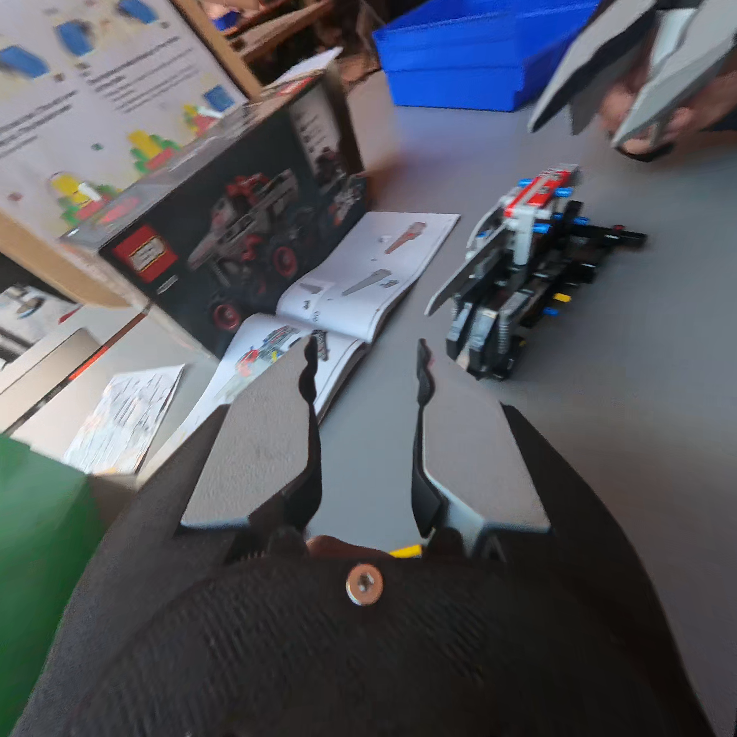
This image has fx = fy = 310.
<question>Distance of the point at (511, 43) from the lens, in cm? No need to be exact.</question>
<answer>37 centimetres</answer>
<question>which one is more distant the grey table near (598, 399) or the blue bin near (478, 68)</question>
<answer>The blue bin</answer>
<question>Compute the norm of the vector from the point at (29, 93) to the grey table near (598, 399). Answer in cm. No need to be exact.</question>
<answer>53 centimetres</answer>
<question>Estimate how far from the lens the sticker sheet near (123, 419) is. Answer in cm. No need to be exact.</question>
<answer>32 centimetres</answer>
